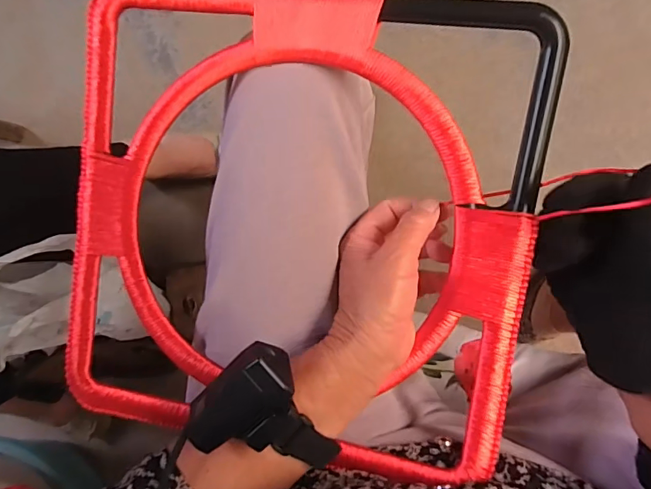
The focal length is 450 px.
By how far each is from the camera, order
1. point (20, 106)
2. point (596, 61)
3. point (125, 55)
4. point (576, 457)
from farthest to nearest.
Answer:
point (20, 106)
point (125, 55)
point (596, 61)
point (576, 457)

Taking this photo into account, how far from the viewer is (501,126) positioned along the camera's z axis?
85.2 centimetres

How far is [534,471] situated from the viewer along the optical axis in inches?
12.04

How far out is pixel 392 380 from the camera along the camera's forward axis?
328 mm

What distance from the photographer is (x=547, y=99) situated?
0.978 ft

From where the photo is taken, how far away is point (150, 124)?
0.333 metres

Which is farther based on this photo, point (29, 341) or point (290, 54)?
point (29, 341)

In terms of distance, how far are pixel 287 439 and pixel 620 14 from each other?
3.021 ft

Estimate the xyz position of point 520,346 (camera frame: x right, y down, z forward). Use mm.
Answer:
(198, 105, 475)

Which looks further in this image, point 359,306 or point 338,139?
point 338,139

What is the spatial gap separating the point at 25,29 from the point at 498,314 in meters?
1.167

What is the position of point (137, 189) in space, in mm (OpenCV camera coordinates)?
(-150, -43, 349)

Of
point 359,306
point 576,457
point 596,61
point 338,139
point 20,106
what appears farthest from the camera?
point 20,106

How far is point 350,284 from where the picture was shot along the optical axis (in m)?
0.309

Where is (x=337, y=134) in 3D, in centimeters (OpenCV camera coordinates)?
(0.8, -7.8, 32.3)

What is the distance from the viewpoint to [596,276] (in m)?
0.297

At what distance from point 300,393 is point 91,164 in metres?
0.239

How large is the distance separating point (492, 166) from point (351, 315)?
2.219 ft

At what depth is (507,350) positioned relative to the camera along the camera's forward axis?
1.032ft

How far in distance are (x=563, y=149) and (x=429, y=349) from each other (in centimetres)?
63.2

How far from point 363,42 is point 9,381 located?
74.1 centimetres

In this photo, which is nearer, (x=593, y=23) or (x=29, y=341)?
(x=29, y=341)

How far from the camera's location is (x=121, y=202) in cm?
34.7
